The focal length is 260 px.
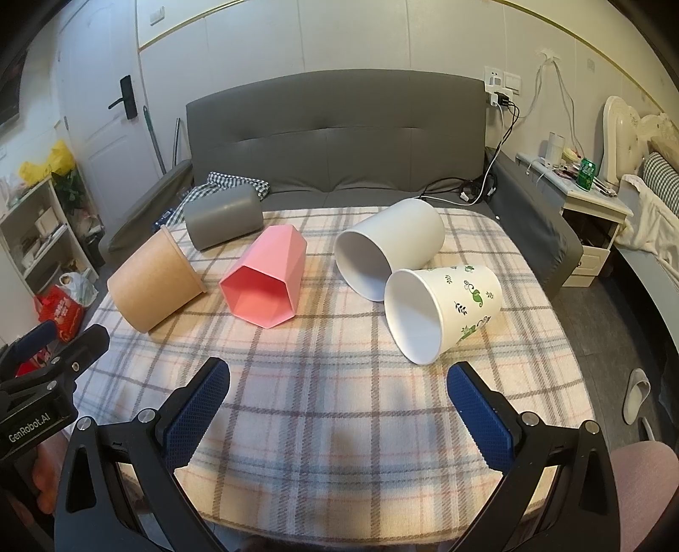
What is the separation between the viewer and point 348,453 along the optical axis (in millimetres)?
147

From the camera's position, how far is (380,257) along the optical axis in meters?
0.263

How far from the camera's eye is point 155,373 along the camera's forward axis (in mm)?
192

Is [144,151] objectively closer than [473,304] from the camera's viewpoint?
No

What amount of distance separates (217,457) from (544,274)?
0.703 m

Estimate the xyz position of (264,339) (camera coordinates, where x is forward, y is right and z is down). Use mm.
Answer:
(221, -66, 48)

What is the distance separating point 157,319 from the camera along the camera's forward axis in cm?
21.6

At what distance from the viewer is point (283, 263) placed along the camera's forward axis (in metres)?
0.211

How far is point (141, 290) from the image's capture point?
19.3cm

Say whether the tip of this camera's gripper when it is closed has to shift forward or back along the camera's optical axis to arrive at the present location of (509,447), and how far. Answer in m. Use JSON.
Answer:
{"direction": "back", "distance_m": 0.076}

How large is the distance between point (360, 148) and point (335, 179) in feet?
0.481

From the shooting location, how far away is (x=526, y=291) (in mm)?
236

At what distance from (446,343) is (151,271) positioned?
25.1 cm

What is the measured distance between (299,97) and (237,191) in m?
0.661

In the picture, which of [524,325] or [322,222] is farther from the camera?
[322,222]

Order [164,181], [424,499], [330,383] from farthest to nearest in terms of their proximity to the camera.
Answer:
[164,181]
[330,383]
[424,499]

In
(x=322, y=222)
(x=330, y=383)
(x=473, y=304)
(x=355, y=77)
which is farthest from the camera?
(x=355, y=77)

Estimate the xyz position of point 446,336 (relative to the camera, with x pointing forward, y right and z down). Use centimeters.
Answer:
(15.3, 6.7, 3.2)

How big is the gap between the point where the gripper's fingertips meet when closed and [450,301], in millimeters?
79

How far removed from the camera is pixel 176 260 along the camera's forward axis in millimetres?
208

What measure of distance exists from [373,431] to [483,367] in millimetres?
103

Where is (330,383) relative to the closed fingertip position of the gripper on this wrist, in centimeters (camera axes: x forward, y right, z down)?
(5.8, -0.8, 3.7)

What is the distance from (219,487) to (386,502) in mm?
112

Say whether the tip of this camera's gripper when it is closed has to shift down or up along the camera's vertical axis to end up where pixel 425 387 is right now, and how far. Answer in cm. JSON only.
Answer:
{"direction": "down", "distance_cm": 4.0}

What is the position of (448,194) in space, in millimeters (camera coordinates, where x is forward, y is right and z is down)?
(823, 383, -316)

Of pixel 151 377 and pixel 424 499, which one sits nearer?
pixel 424 499

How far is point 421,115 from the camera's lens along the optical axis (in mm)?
712
